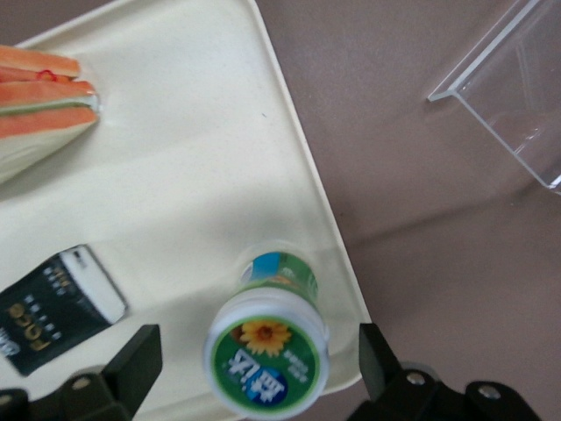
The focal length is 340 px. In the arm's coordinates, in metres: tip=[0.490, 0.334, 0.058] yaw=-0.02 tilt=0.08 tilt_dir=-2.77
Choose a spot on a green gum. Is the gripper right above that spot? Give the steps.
Green gum: pixel (267, 351)
Where the gripper would land: (263, 327)
Error right in the image: about 0.004 m
Error up in the image: about -0.003 m
Image right, in the arm's axes = (cos(yaw), sin(yaw)) = (cos(-0.02), sin(-0.02)) = (1.000, -0.020)
Image up, in the arm's axes = (-sin(yaw), cos(yaw)) = (0.020, 1.000)
Move = error right * image right + error up * image up = 0.004 * (1.000, -0.020) + (-0.003) * (0.020, 1.000) = (0.004, -0.003) m
Goal = tip + move = (0.490, 0.334) + (0.004, -0.003) = (0.494, 0.331) m
Distance to move = sqrt(0.004^2 + (-0.003)^2) = 0.005 m
Lined up (within 0.02 m)? 0.005 < 0.02, so yes
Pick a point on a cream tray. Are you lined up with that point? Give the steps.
Cream tray: pixel (175, 175)
Where the gripper would land: (263, 327)
Error right in the image: about -0.061 m
Error up in the image: about 0.067 m
Image right, in the arm's axes = (cos(yaw), sin(yaw)) = (cos(-0.02), sin(-0.02)) = (1.000, -0.020)
Image up, in the arm's axes = (-sin(yaw), cos(yaw)) = (0.020, 1.000)
Move = error right * image right + error up * image up = -0.061 * (1.000, -0.020) + 0.067 * (0.020, 1.000) = (-0.060, 0.068) m
Goal = tip + move = (0.490, 0.334) + (-0.060, 0.068) = (0.430, 0.402) m
Distance to move = sqrt((-0.060)^2 + 0.068^2) = 0.091 m
Lined up (within 0.02 m)? 0.091 >= 0.02, so no
